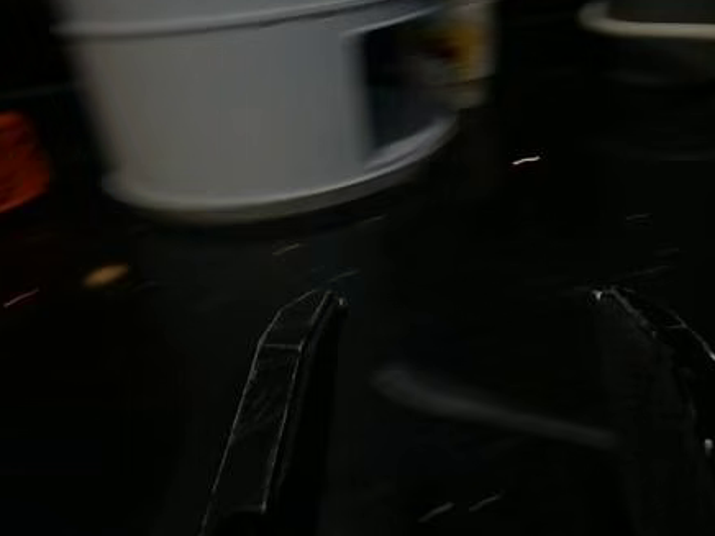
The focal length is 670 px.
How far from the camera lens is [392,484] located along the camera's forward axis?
188 mm

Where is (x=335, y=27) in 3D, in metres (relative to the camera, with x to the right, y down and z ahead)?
(-0.012, -0.126, 0.344)

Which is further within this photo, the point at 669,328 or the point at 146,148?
the point at 146,148

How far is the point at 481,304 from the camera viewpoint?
0.266 metres

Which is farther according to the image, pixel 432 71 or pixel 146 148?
pixel 432 71

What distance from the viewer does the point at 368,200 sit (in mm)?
382

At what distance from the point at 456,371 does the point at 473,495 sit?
0.181 feet

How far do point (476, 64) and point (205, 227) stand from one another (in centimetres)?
25.1

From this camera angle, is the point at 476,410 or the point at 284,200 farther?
the point at 284,200

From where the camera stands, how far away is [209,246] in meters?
0.355

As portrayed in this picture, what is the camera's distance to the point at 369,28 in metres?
0.355

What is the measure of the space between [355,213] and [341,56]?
0.085m

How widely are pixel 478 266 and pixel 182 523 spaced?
0.244 m

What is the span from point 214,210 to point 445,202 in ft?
0.422

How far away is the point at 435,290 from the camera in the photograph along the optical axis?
0.929 ft

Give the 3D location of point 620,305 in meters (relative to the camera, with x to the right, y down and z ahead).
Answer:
(0.039, 0.006, 0.097)

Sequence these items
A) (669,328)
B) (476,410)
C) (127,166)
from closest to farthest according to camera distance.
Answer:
(669,328)
(476,410)
(127,166)

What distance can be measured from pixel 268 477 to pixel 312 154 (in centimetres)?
31.1

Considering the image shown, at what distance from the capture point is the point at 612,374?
0.321ft

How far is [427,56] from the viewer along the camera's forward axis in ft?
1.628

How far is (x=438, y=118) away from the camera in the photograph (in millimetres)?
452

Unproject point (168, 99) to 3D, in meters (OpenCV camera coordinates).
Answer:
(-0.099, -0.089, 0.356)

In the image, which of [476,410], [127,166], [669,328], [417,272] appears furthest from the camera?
[127,166]
